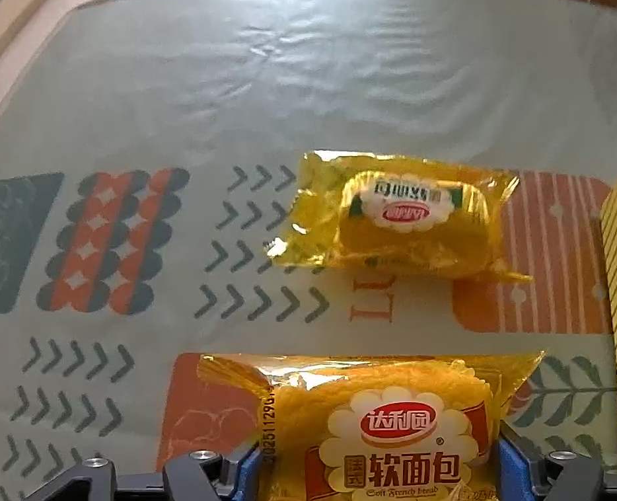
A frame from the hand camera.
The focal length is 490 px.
Q1. Could you tell me how far apart the spot at <341, 306> and the spot at <36, 293> really are in millimetres? Just the number.
A1. 179

Q2. How far away does the spot at <285, 403> sit from the point where this was shot in millimetres? Just the number.
A2. 115

Q3. What distance separates the spot at <423, 193> from the camera in millimetres? Just the number.
A3. 219

Q4. At what distance from the camera does the spot at <145, 21> appear in millimetres? Just the number.
A4. 393

Q5. Which sits further from the lens, the spot at <448, 68> or the spot at <341, 306>?
A5. spot at <448, 68>

Q6. What is the depth value of the spot at <476, 416> in millimetres? Just the number.
A6. 114

Q7. Find out if the spot at <36, 293> is farther than 200 millimeters from the camera
A7. yes

